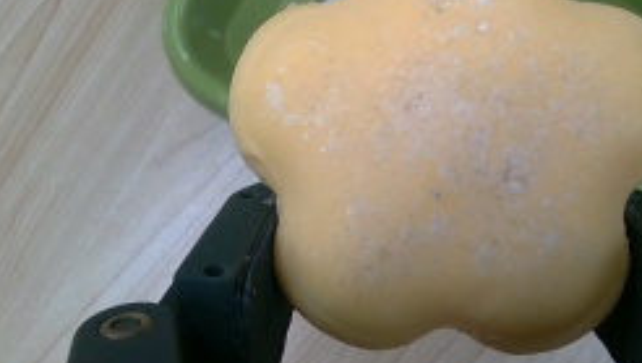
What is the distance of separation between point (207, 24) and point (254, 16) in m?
0.016

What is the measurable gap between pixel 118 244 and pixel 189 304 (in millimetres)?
127

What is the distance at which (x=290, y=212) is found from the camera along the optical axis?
0.260 feet

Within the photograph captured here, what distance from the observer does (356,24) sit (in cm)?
7.8

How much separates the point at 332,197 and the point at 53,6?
157 mm

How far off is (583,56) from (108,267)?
0.164m

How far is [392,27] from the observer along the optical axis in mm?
75

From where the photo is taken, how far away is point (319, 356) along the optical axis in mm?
178

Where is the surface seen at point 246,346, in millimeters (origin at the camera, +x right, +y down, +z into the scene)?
(-9, 21, 74)

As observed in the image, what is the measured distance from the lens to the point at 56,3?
193 mm

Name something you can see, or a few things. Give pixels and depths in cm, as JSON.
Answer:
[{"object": "orange flower-shaped soap", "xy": [458, 124], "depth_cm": 7.2}]

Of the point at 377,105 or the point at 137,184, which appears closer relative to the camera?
the point at 377,105

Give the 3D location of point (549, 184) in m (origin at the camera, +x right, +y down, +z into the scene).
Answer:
(0.030, 0.000, 0.071)

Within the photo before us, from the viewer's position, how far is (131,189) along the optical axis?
0.190 m

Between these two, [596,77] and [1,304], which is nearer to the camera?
[596,77]

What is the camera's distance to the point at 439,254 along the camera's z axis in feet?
0.240

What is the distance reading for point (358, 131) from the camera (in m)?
0.074
